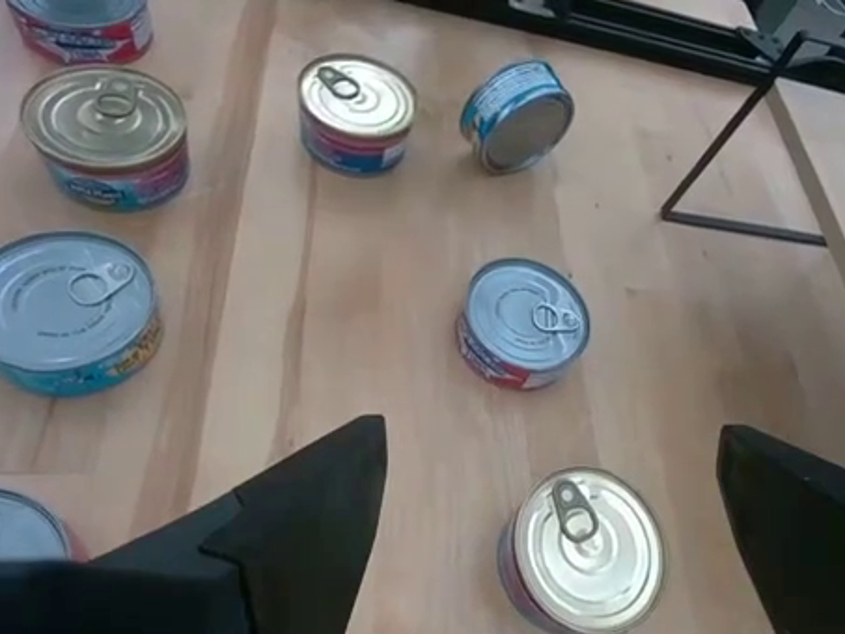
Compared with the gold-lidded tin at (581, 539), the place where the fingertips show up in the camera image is higher.
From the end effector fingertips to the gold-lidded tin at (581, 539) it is 8.8 inches.
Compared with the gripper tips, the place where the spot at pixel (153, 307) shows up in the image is higher.
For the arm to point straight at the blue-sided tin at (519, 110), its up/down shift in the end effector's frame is 2.2 inches up.
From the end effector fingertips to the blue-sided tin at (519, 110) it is 14.4 inches.
